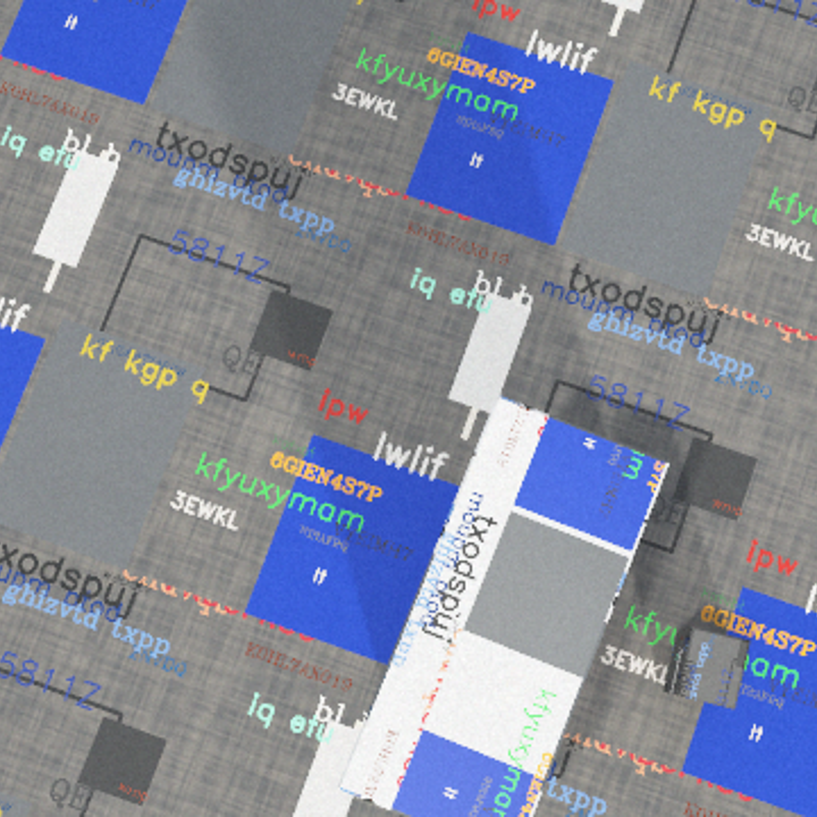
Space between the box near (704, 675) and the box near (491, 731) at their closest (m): 0.030
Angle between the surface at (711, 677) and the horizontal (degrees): 0
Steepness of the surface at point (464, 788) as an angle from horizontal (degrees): 0
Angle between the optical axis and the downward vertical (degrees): 11
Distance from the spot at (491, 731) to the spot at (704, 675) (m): 0.137
